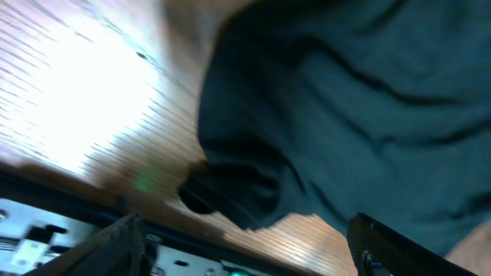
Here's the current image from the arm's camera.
Along the approach direction, how far must the gripper still advance to reach the crumpled sleeve @ (229, 191)?
Approximately 9.2 cm
Relative to the TCP, is the crumpled sleeve @ (229, 191) off to the right? Yes or no?
No
